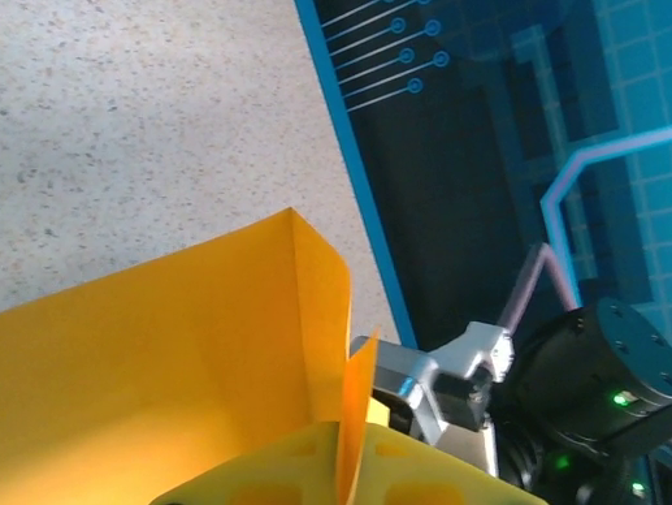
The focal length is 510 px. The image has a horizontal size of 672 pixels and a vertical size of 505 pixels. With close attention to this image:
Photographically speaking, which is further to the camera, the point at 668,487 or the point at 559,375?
the point at 668,487

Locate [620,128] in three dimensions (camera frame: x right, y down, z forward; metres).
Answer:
(0.311, -0.136, 0.550)

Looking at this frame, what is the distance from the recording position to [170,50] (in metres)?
0.399

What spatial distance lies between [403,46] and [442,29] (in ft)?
0.166

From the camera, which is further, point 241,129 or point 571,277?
point 571,277

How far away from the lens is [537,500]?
63mm

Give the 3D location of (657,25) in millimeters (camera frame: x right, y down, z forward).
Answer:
(326, -230, 512)

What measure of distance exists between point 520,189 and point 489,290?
14.0 centimetres

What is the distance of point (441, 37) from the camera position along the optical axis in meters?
0.608

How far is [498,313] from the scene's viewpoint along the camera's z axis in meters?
0.672

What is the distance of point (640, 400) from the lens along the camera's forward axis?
0.729 ft

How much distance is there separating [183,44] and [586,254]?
494mm

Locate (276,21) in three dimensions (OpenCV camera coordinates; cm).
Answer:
(-6.4, -24.7, 54.7)

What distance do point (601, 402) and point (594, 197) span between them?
41.3cm

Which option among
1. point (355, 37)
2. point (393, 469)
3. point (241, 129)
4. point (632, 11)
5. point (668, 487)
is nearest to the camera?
point (393, 469)

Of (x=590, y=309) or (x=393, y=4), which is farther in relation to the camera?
(x=393, y=4)

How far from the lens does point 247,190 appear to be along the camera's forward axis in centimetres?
44.8

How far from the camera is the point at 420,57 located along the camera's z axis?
0.624m

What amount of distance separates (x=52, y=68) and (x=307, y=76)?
322 millimetres

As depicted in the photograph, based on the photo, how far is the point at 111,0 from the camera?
35.6 centimetres

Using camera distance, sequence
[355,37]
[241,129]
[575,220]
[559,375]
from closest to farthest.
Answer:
[559,375], [241,129], [575,220], [355,37]

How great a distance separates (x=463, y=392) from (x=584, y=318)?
94 mm

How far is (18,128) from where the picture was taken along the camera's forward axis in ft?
0.923
